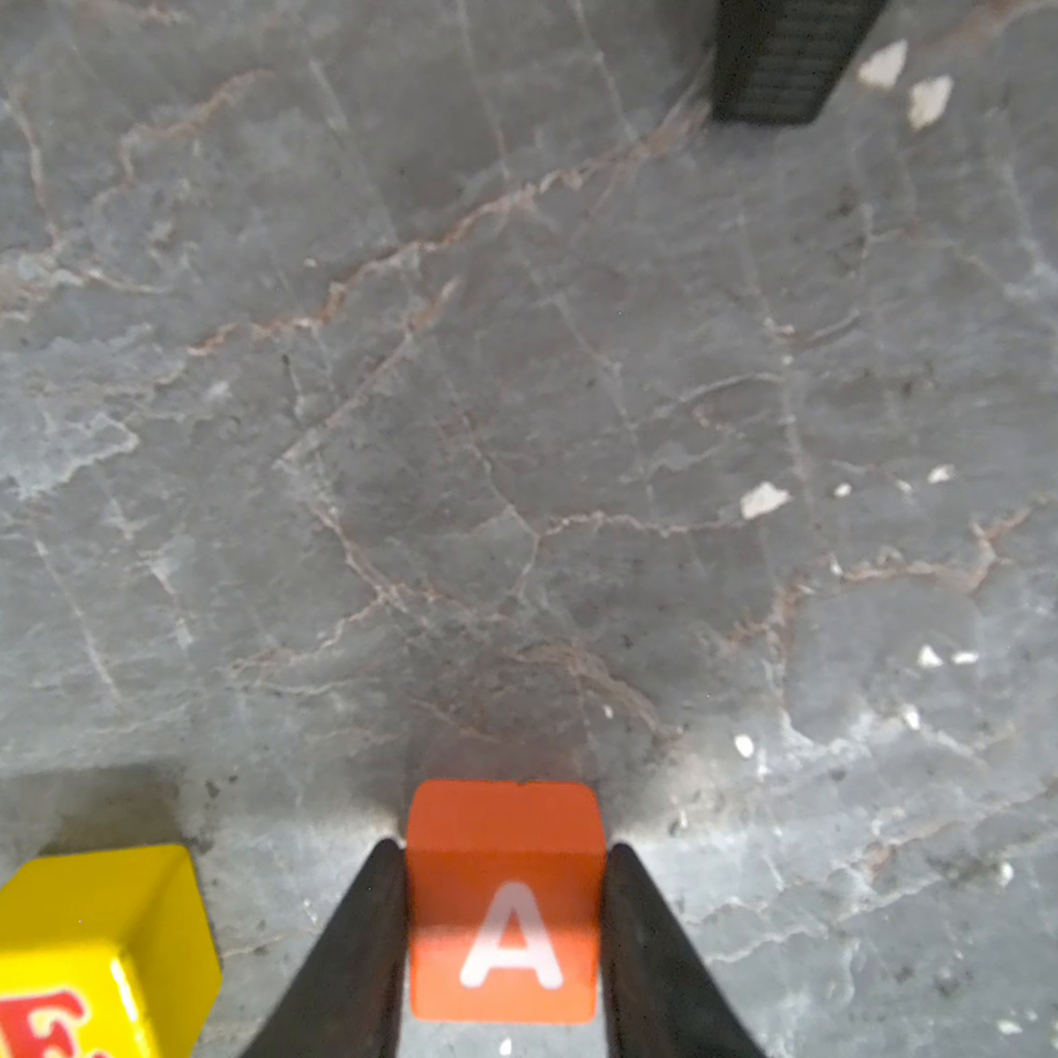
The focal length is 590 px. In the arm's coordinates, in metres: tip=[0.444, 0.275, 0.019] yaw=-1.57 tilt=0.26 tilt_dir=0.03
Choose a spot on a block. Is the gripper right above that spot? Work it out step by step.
Block: at (80, 972)
Where the gripper would land: (515, 866)
Offset right in the picture: about -0.062 m
Offset up in the picture: about -0.007 m
Picture right, in the arm's axes = (cos(yaw), sin(yaw)) = (cos(-1.57), sin(-1.57)) = (0.001, -1.000)
Picture up, in the arm's axes = (-sin(yaw), cos(yaw)) = (1.000, 0.001)
Move = offset right * picture right + offset up * picture up = -0.062 * (0.001, -1.000) + (-0.007) * (1.000, 0.001) = (-0.007, 0.062) m
Goal = tip + move = (0.444, 0.275) + (-0.007, 0.062) = (0.437, 0.337) m
Distance to move = sqrt((-0.007)^2 + 0.062^2) = 0.062 m
Lined up (within 0.02 m)? 0.062 >= 0.02, so no
